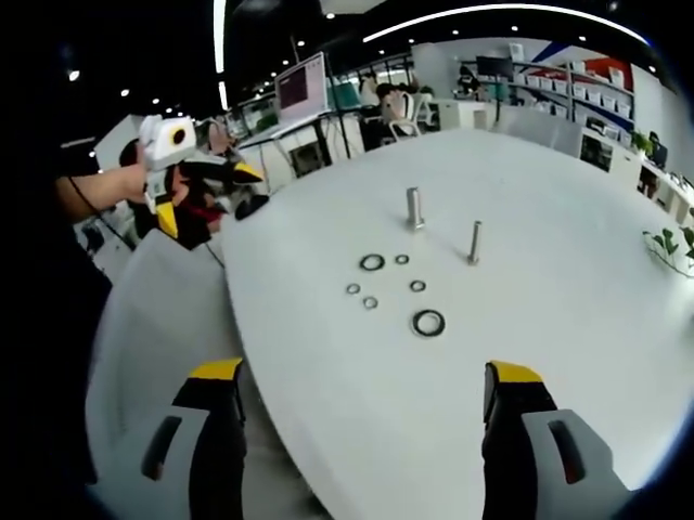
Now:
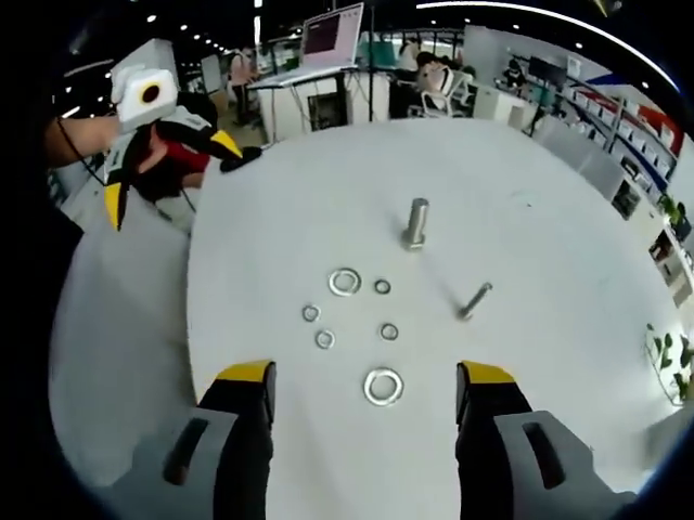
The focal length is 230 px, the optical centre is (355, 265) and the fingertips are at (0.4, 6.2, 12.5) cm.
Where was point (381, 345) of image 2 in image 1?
[416, 296]
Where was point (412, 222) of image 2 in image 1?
[411, 209]
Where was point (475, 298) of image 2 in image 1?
[473, 239]
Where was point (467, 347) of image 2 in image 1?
[483, 285]
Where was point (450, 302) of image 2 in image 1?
[459, 255]
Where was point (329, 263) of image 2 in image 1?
[354, 255]
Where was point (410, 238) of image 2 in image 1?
[413, 222]
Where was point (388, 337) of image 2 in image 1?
[419, 289]
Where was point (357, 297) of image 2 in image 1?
[384, 270]
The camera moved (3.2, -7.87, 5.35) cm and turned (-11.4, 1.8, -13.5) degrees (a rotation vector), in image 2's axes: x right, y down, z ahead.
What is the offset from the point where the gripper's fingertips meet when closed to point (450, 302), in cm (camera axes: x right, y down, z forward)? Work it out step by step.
Match in image 1: (459, 255)
Lens distortion: small
Corrected for the turn = (459, 255) rotated by (11.4, -1.8, 13.5) degrees = (457, 233)
Parallax in y = 233 - 302 = -69 px
Pixels from centre = 233 - 265 = -32 px
Depth = (focal length * move down - pixels from centre * move ahead) / parallax = (230 * (-7.87) - (-32) * 5.35) / (-69) = (-1810.1 - (-171.2)) / (-69) = -1638.9 / (-69) = 23.8 cm
Right of the camera ~ 10.5 cm
Down from the camera ~ 4.2 cm
From the fingertips = (right, down, depth) - fingertips = (10.5, 4.2, 23.8) - (0.4, 6.2, 12.5) = (10.1, -2.0, 11.3) cm
Would the fingertips close on that exact spot? no
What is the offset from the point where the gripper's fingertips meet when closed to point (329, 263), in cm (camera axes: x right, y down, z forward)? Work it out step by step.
Match in image 1: (354, 255)
Lens distortion: small
Corrected for the turn = (354, 255) rotated by (11.4, -1.8, 13.5) degrees = (355, 208)
Parallax in y = 208 - 263 = -55 px
Pixels from centre = 208 - 265 = -57 px
Depth = (focal length * move down - pixels from centre * move ahead) / parallax = (230 * (-7.87) - (-57) * 5.35) / (-55) = (-1810.1 - (-304.95)) / (-55) = -1505.15 / (-55) = 27.4 cm
Right of the camera = (x - centre x) * depth / focal length = (329 - 355) * 27.4 / 230 = -3.1 cm
Down from the camera = (y - centre y) * depth / focal length = (263 - 265) * 27.4 / 230 = -0.2 cm
From the fingertips = (right, down, depth) - fingertips = (-3.1, -0.2, 27.4) - (0.4, 6.2, 12.5) = (-3.5, -6.4, 14.9) cm
Would the fingertips close on that exact spot? no
